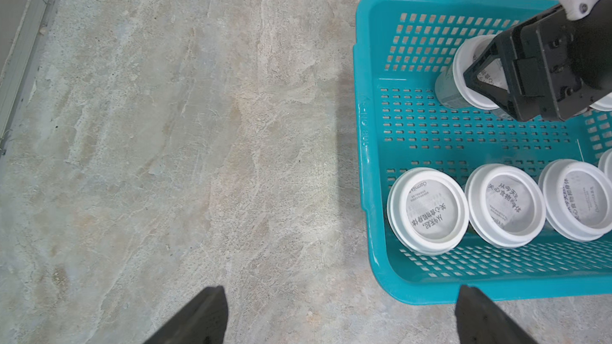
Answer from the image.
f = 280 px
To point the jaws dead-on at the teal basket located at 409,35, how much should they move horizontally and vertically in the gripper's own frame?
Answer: right 7.2 cm; up 3.8 cm
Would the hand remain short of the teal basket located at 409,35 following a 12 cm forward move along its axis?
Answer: yes
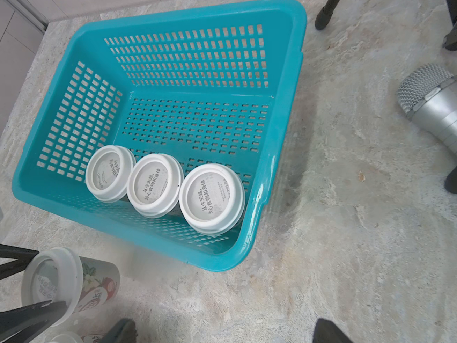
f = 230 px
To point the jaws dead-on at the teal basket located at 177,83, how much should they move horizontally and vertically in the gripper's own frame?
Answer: left 8.1 cm; up 6.8 cm
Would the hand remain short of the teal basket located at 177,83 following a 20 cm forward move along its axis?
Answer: yes
